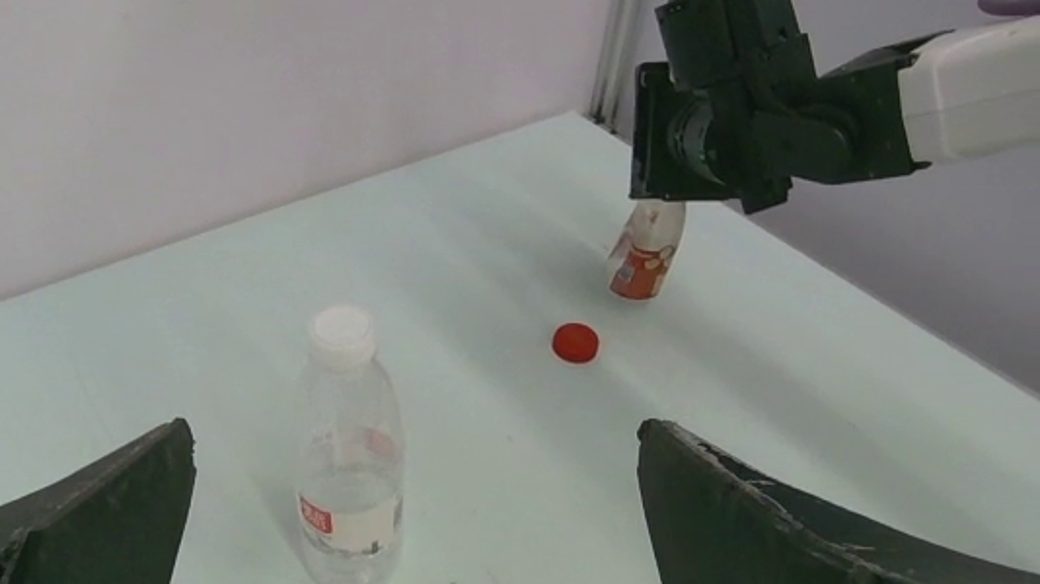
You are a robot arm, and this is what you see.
Along the viewing direction, how far away is the label at pixel column 345, row 534, in centimeters? -> 44.9 cm
Which is closer: the red cap at pixel column 575, row 343, the bottle at pixel column 349, row 472? -> the bottle
How broad is the white cap at pixel column 341, row 333, in centimeters? -> 3.1 cm
Estimate the true distance between the red cap at pixel column 575, row 343 and the white cap at pixel column 341, row 333. I need it in centimeters. -> 34.8 cm
How far is the white cap at pixel column 341, row 333 from where the picture was taken, in centimeters? -> 36.5 cm
